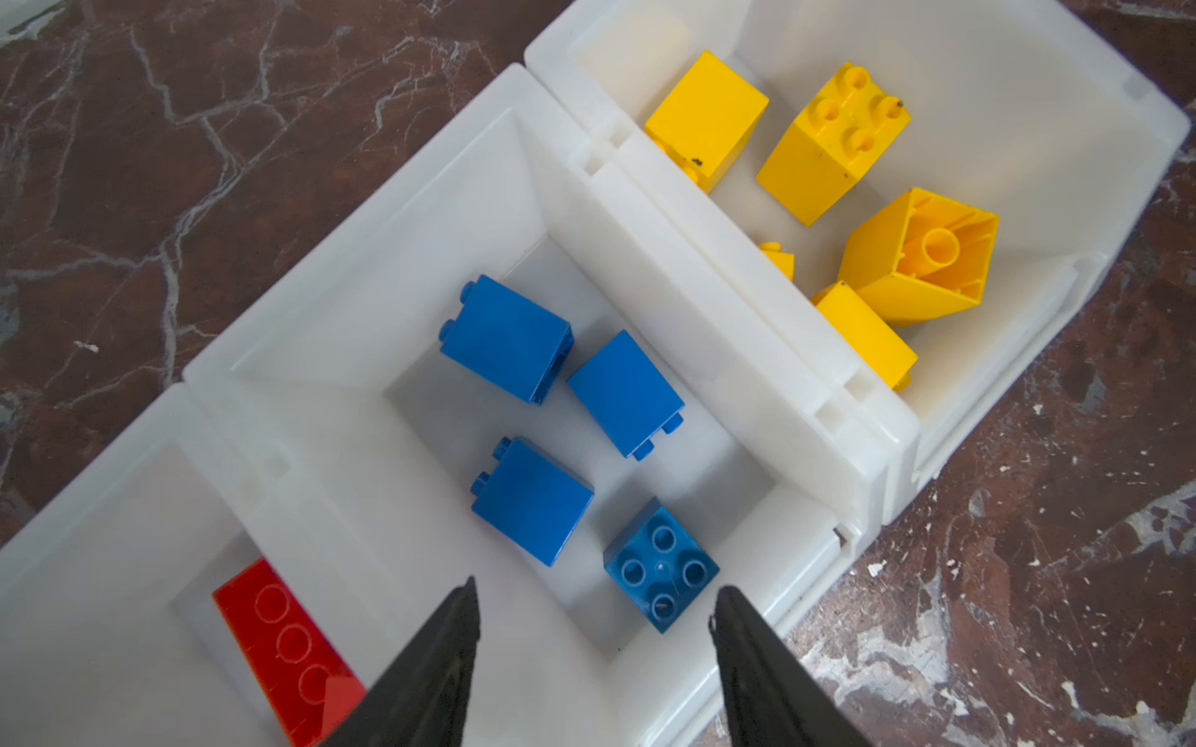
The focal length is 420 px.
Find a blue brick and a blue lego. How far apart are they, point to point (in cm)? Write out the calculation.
Blue brick: at (662, 569), depth ≈ 15.9 cm
Blue lego: at (504, 338), depth ≈ 15.6 cm
Gap in the image plane ≈ 10.0 cm
Depth gap = 15.9 − 15.6 = 0.3 cm
Total distance = √(gap in the image plane² + depth gap²) = √(10.0² + 0.3²) = 10.0 cm
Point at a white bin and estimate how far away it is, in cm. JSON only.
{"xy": [1044, 133], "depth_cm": 13.2}
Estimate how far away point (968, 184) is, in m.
0.16
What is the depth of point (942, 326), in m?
0.17
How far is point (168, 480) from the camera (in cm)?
12.1
